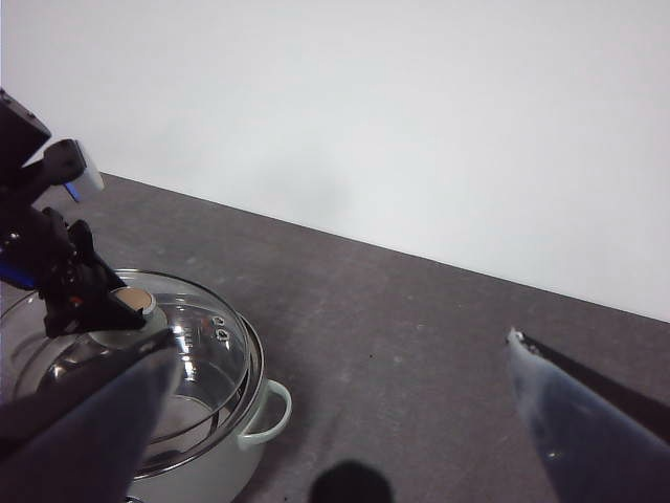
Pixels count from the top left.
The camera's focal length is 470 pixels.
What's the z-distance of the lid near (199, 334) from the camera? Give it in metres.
0.547

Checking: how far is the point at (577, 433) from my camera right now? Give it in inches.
3.9

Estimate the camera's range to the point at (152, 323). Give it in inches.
19.0

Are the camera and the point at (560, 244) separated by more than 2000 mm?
No

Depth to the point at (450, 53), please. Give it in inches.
27.5

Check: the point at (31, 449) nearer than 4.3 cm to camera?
No

